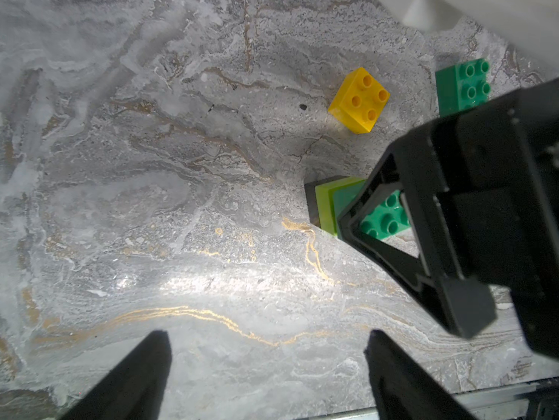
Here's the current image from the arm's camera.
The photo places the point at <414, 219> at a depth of 9.8 cm.
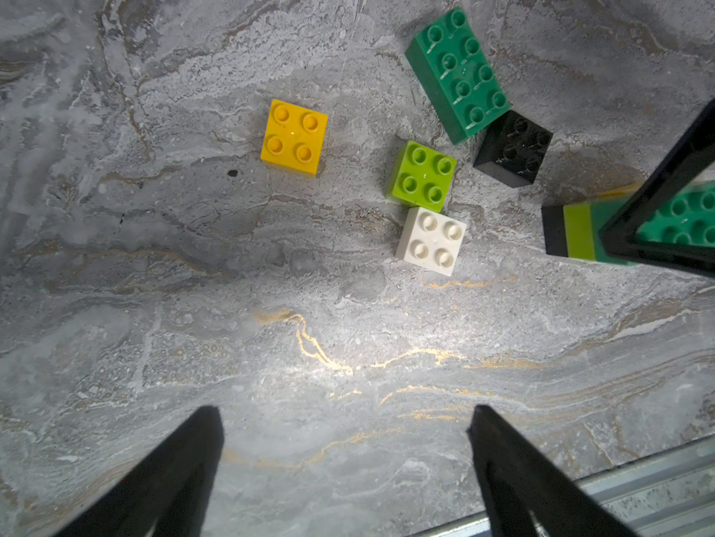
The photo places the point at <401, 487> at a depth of 21.8 cm.
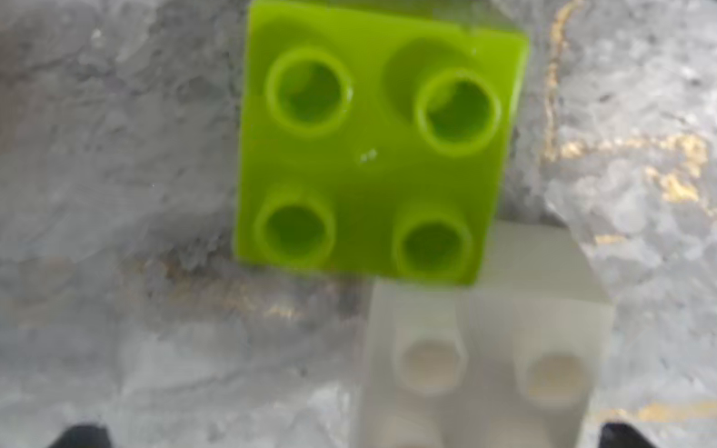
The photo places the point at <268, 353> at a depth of 11.1 cm.
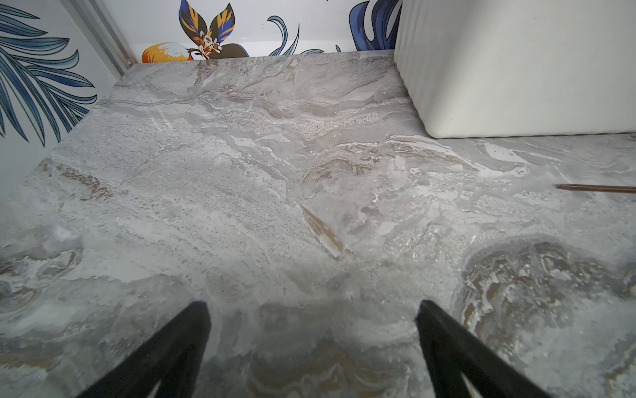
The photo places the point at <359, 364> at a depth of 12.4 cm.
